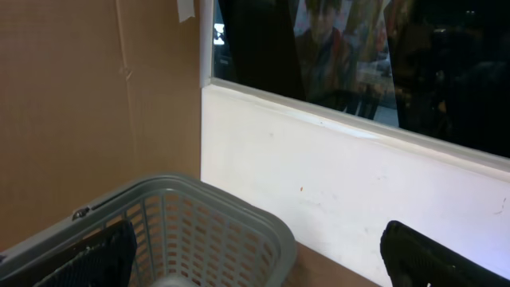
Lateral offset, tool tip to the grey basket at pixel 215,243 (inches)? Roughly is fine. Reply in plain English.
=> Taken left-right from the claw, the grey basket at pixel 215,243 is located 3 inches left.
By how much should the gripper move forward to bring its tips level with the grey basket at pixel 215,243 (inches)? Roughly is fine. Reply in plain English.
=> In the gripper's forward direction, the gap from the tips to the grey basket at pixel 215,243 measures 11 inches.
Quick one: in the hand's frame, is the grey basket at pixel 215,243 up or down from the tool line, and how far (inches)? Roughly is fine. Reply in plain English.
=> From the hand camera's perspective, the grey basket at pixel 215,243 is offset from the gripper centerline by 12 inches down.
